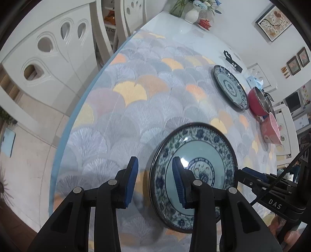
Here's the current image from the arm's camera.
Q1. From the camera, how far is the blue-and-white floral plate at 204,151 (metres)? Format: JSON
A1. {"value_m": 0.174}

Q2. From the camera, how far is the spot at pixel 71,81 (metres)? Format: JSON
A2. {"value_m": 0.232}

Q3. From the camera, how far is the spot at pixel 195,169 (metres)? Format: JSON
A3. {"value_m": 0.154}

Q4. From the camera, how far is the matching plate at 229,87 (metres)? Format: JSON
A4. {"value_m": 0.314}

Q5. From the camera, how far is the spot at pixel 162,194 (metres)? Format: JSON
A5. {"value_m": 0.121}

Q6. From the camera, how far is the spot at pixel 237,137 (metres)? Format: JSON
A6. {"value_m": 0.244}

